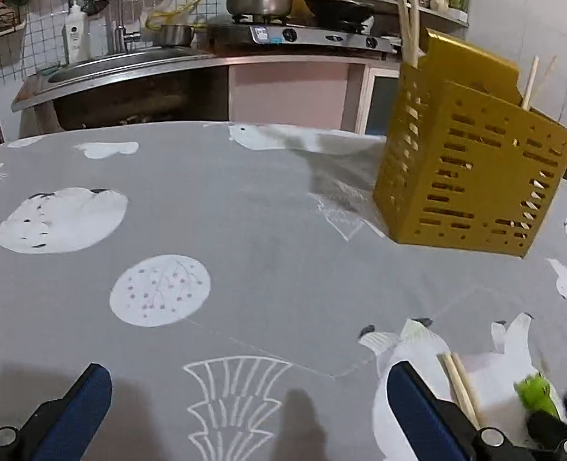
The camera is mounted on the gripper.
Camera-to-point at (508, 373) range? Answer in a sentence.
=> From the lens, the point at (508, 373) is about 16.4 cm away.
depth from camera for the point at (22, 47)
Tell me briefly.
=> The point at (22, 47) sits 87.0 cm from the camera.
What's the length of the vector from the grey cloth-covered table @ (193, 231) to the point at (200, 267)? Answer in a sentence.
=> The segment joining the grey cloth-covered table @ (193, 231) and the point at (200, 267) has a length of 3.7 cm.
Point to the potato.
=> I'd need a view that shows the potato, and this one doesn't.
